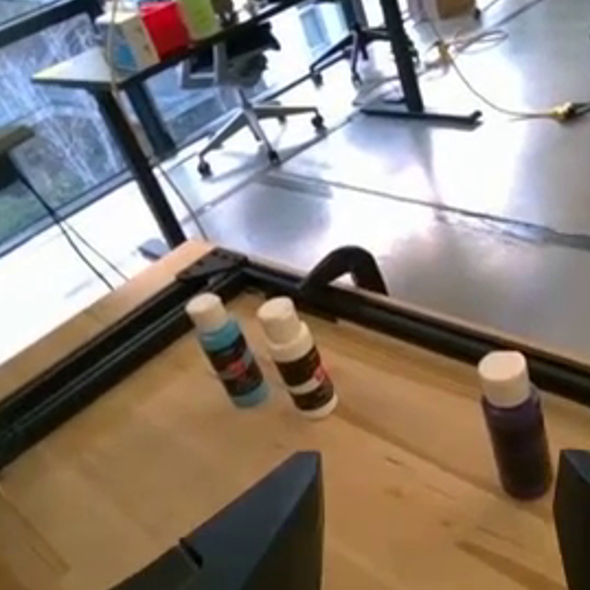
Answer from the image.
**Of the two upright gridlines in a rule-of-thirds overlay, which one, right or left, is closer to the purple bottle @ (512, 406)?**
Right.

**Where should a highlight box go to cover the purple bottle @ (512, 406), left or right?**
Right.

